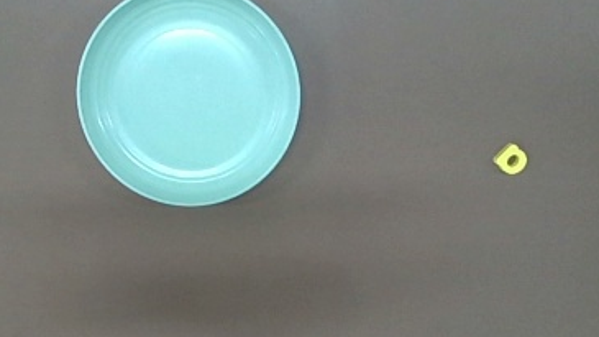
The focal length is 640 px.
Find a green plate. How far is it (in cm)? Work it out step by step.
Pixel: (191, 92)
Edge pixels: (76, 94), (301, 94)
Apparent size = 301 − 76 = 225 px
Actual size ≈ 19.9 cm
Distance = focal length × actual size ÷ apparent size = 640 × 19.9 ÷ 225 = 56.6 cm
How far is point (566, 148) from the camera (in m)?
0.592
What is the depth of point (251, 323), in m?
0.638
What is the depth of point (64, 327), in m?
0.643
